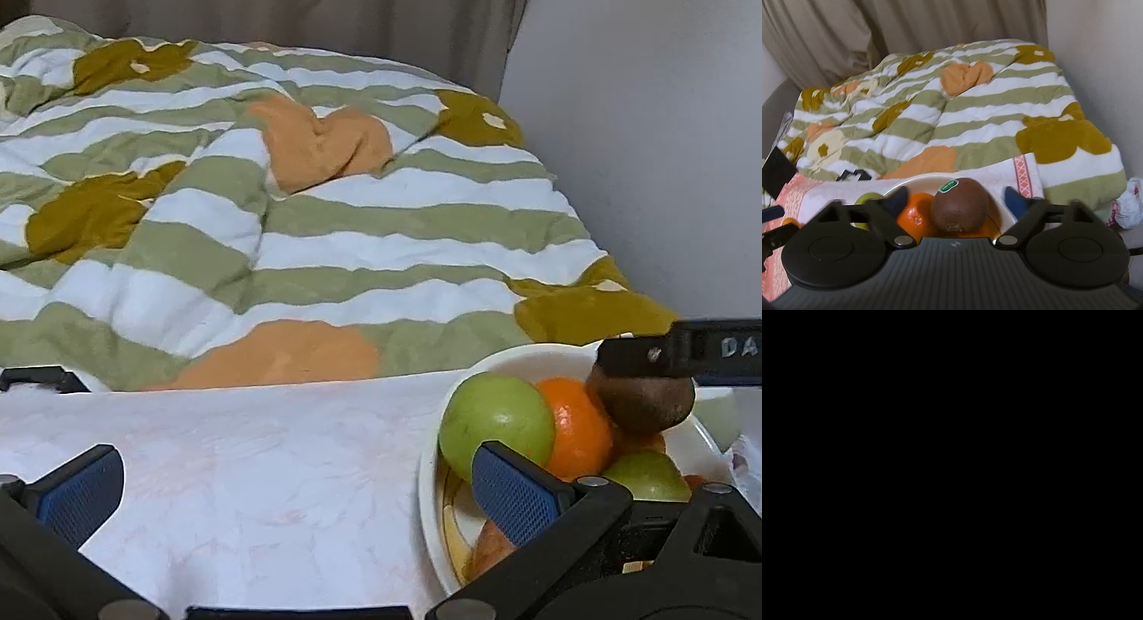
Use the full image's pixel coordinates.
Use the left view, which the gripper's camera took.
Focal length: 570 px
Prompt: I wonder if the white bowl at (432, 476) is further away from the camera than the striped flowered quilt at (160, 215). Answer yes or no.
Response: No.

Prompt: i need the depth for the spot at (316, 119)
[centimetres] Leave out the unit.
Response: 84.6

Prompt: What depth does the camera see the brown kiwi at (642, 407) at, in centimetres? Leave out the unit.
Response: 26.6

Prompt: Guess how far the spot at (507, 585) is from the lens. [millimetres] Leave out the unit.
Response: 71

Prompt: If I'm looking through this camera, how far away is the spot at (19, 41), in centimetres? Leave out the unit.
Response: 85.1

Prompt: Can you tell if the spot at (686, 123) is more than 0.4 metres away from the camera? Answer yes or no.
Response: Yes.

